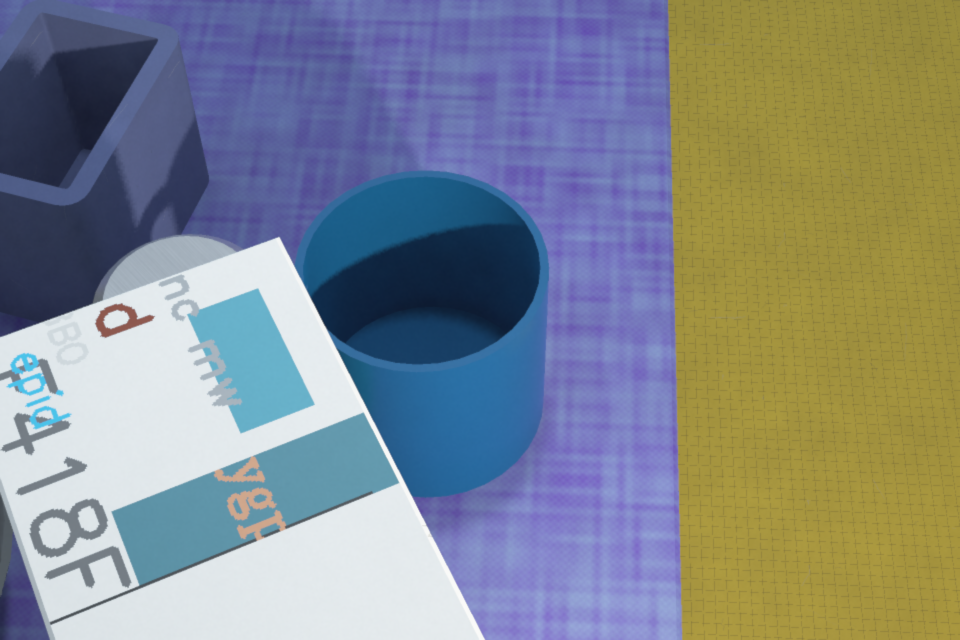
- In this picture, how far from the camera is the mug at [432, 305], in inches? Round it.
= 25
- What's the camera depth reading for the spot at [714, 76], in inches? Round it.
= 71
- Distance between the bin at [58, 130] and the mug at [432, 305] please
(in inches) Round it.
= 7
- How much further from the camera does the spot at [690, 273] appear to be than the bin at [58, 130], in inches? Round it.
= 39
